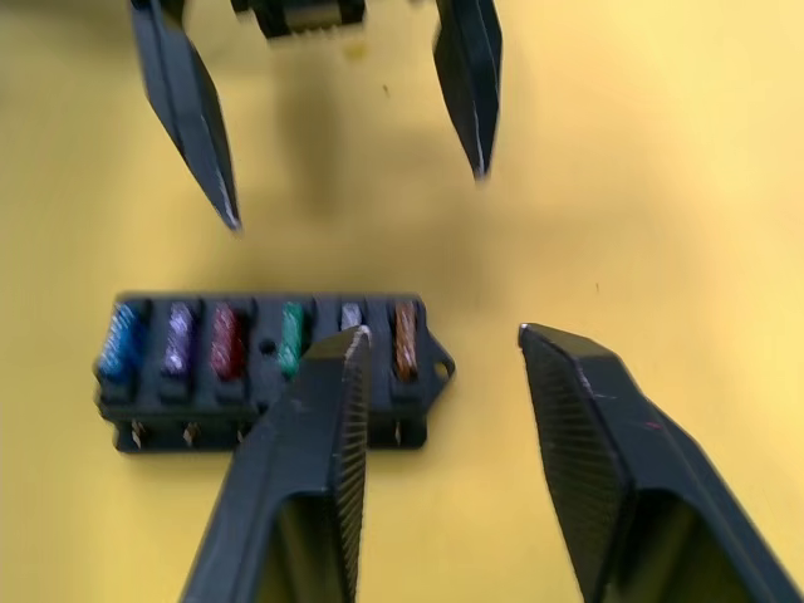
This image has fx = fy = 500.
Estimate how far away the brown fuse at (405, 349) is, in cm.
15.2
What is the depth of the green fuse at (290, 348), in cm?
15.1
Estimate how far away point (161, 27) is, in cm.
13.3
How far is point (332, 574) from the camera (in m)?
0.07
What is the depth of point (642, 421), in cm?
6.5
